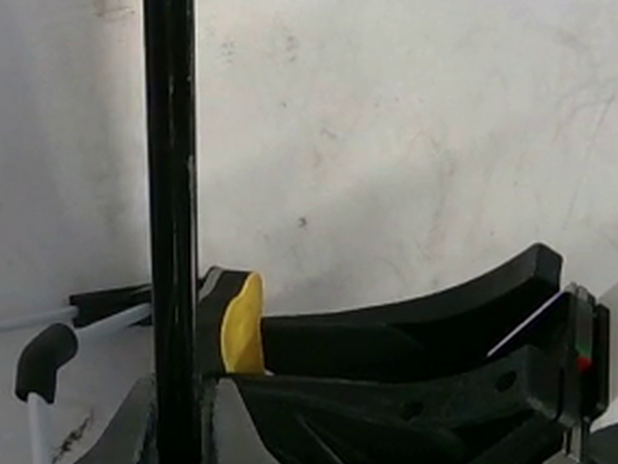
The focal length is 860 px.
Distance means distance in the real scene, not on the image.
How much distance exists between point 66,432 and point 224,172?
130 millimetres

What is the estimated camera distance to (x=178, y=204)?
10.7 centimetres

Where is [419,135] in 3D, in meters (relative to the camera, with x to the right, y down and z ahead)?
(0.056, -0.050, 0.458)

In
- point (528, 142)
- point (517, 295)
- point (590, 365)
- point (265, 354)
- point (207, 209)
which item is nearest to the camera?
point (590, 365)

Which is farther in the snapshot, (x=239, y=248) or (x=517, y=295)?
(x=239, y=248)

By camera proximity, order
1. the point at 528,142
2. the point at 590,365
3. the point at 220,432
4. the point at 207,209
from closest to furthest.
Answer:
1. the point at 220,432
2. the point at 590,365
3. the point at 207,209
4. the point at 528,142

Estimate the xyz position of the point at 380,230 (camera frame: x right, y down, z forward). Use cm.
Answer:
(3.5, 0.0, 43.8)

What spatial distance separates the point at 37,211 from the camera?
0.313 meters

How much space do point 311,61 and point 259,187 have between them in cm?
6.8

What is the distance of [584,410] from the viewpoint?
0.838 feet

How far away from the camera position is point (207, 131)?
368 mm

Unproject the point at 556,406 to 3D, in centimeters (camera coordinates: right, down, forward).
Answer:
(6.9, 5.0, 24.6)

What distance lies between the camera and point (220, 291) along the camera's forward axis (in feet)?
1.012

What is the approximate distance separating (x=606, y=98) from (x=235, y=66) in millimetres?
301

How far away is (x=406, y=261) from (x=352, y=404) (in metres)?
0.179

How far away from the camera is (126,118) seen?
34.1 cm

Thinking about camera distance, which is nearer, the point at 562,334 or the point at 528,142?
the point at 562,334

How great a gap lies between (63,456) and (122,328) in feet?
0.180

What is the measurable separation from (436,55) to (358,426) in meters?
0.252

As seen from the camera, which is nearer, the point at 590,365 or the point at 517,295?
the point at 590,365

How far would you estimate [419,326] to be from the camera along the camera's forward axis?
307 mm

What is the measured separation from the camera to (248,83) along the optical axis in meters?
0.384

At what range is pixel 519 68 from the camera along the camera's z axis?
517mm
